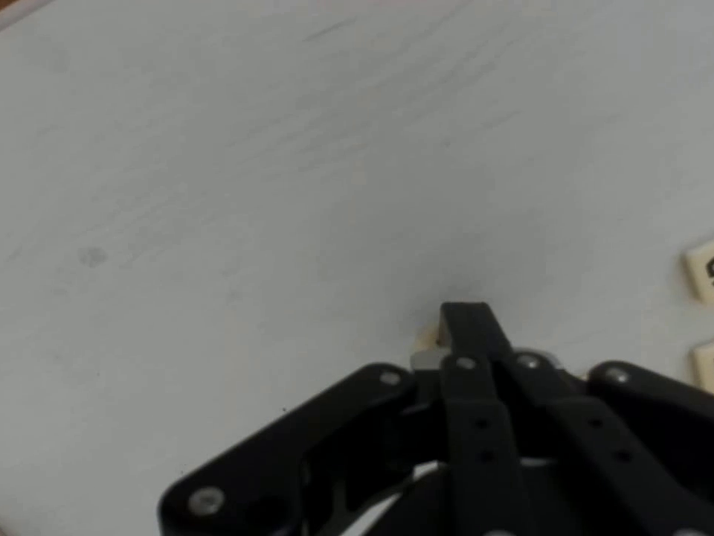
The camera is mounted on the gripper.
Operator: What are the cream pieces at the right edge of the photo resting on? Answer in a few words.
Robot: a pale grey surface
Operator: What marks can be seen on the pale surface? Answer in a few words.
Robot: faint streaks and smudges
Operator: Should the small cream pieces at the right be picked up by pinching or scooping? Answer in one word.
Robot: pinching
Operator: Can you tell if the half-hidden tile at 425,340 is closer to the camera than the point at 643,115? True or false?
Robot: false
Operator: Are the camera and the point at 621,212 less than 0.072 metres apart? True or false?
Robot: false
